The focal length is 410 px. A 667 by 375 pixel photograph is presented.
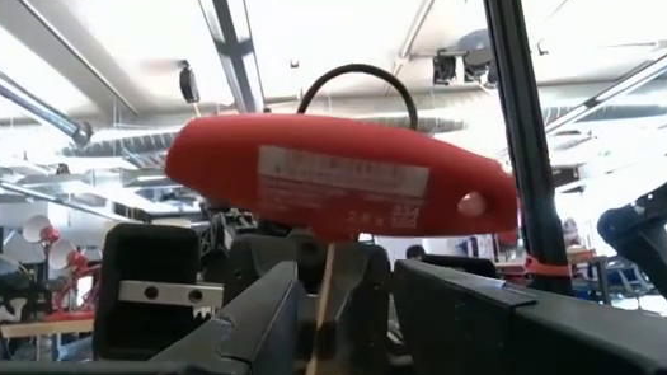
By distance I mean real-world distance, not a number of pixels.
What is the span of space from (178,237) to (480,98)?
14.671 ft

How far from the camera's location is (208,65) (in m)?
3.85

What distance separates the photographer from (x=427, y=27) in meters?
3.55

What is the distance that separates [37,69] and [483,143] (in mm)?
4314

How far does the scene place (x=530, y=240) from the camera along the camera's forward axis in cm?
49.0

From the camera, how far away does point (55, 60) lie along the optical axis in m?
3.56

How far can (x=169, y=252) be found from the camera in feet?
0.62

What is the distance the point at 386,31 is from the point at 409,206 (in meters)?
3.74

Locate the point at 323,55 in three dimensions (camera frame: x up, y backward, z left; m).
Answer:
(1.196, -3.794, 0.098)

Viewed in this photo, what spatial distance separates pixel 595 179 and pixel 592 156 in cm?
27.8

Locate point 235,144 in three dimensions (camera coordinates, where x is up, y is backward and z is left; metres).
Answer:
(0.009, -0.086, 0.021)

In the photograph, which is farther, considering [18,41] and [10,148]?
[10,148]

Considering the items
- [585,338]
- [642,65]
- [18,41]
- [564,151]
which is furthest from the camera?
[564,151]

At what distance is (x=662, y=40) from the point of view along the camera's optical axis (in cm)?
383.2

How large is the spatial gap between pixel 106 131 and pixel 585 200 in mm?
5642

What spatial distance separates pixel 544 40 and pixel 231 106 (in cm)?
298.8

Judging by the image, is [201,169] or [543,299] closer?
[543,299]

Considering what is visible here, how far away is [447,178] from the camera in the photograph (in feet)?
0.29

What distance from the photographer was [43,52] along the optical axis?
3.46 metres

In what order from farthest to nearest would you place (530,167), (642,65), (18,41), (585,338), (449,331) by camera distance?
1. (642,65)
2. (18,41)
3. (530,167)
4. (449,331)
5. (585,338)

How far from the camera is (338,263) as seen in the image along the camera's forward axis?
176mm

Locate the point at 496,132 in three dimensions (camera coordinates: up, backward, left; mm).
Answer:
(560, -4350, -1676)

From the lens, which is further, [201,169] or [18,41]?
[18,41]
